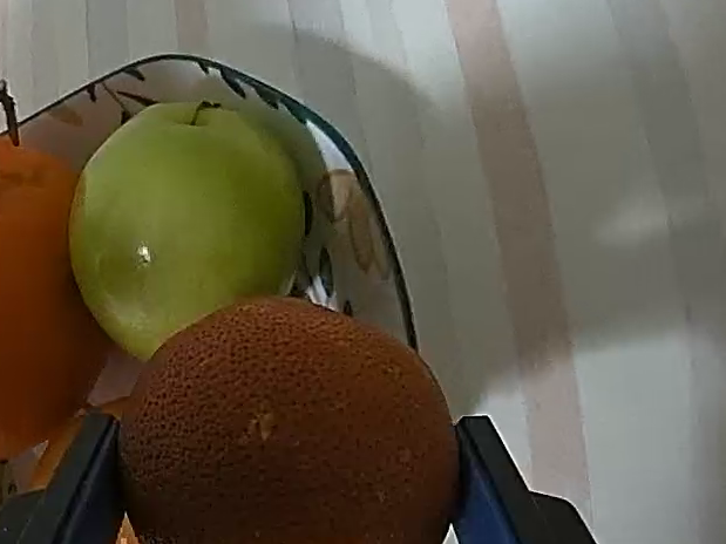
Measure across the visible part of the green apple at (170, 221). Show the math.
True size ≈ 5.2 cm
Edge pixels: (73, 268), (292, 163)
Size in the image = √((292 − 73)² + (268 − 163)²) = 243 px
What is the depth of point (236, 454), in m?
0.096
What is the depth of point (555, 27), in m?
0.161
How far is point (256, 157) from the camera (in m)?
0.147
